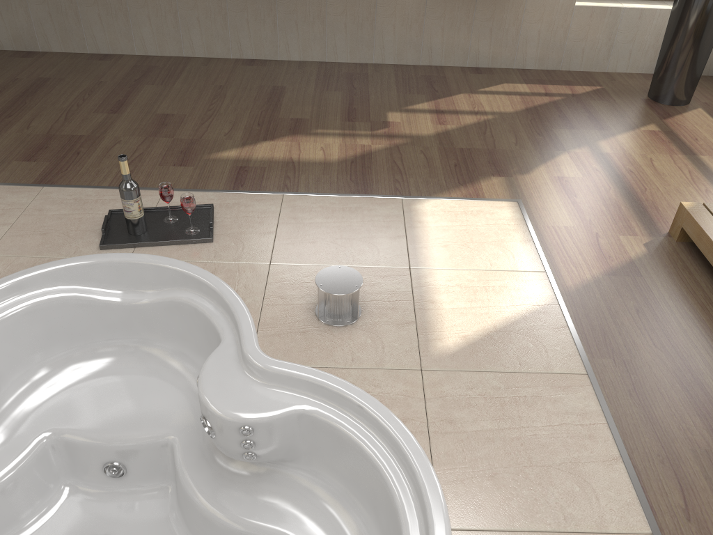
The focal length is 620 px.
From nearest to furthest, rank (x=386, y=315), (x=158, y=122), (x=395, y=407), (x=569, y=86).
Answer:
(x=395, y=407) < (x=386, y=315) < (x=158, y=122) < (x=569, y=86)

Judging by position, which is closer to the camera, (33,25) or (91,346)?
(91,346)

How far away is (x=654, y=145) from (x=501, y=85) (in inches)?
39.7

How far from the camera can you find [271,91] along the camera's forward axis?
3.52 meters

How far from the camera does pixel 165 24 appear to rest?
3832 millimetres

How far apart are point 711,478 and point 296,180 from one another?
1.86 meters

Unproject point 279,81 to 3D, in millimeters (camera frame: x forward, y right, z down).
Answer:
(3654, -455, -1098)

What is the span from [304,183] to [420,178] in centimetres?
52

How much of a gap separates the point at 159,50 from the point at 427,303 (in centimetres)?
282

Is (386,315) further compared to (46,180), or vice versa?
(46,180)

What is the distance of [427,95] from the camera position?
3558 mm

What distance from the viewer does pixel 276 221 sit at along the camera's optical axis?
2428mm

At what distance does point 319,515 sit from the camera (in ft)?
6.05

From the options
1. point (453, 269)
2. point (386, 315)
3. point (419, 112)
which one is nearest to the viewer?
point (386, 315)

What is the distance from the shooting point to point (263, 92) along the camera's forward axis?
3.51m

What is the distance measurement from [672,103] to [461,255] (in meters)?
2.12

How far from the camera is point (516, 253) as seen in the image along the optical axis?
7.57ft

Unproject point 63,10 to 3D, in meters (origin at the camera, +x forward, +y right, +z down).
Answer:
(3.78, -1.79, -1.57)

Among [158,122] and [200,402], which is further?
[158,122]

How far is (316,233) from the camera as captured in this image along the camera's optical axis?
237 centimetres

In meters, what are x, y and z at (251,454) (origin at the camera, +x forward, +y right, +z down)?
(1.79, -0.31, 0.54)

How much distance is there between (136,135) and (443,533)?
2398 millimetres

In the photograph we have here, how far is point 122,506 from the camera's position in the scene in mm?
2124
